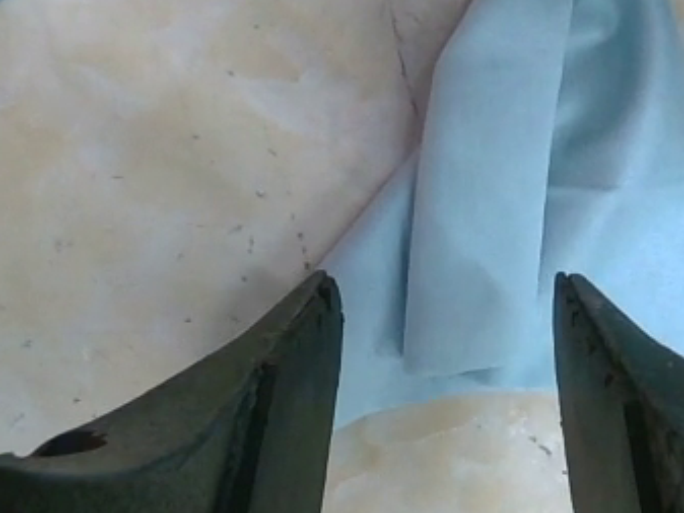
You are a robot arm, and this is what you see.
What depth does the camera see the light-blue cloth @ (x=557, y=163) at, in centimeters? Roughly is fine. Format: JSON -> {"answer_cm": 18}
Align with the light-blue cloth @ (x=557, y=163): left or right? Format: JSON -> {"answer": "right"}
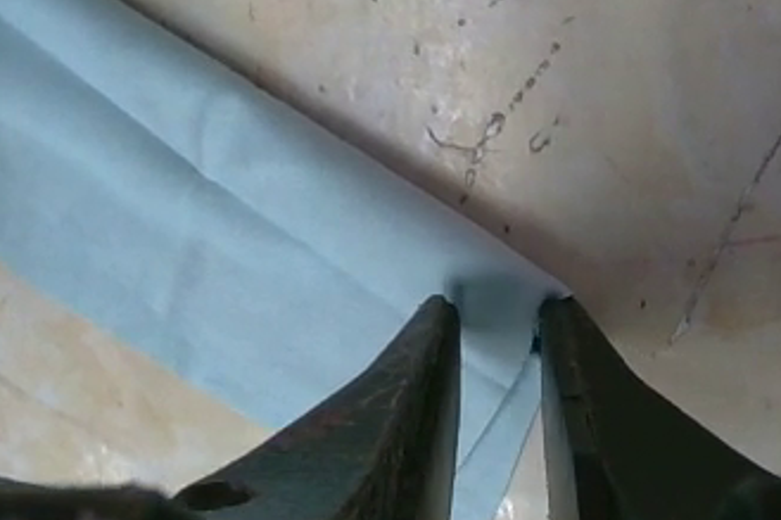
What depth does the camera see the light-blue cleaning cloth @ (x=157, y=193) at, in centimeters? Roughly is fine. Format: JSON -> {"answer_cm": 18}
Align with the light-blue cleaning cloth: left or right? Format: JSON -> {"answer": "left"}
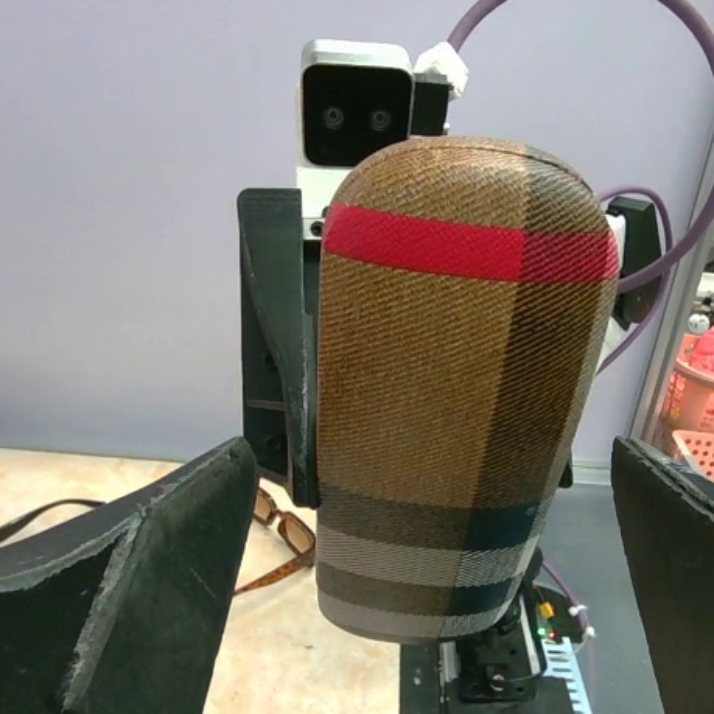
What depth does the camera see the brown plaid case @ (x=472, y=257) at, in centimeters? Roughly is fine. Format: JSON -> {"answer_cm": 11}
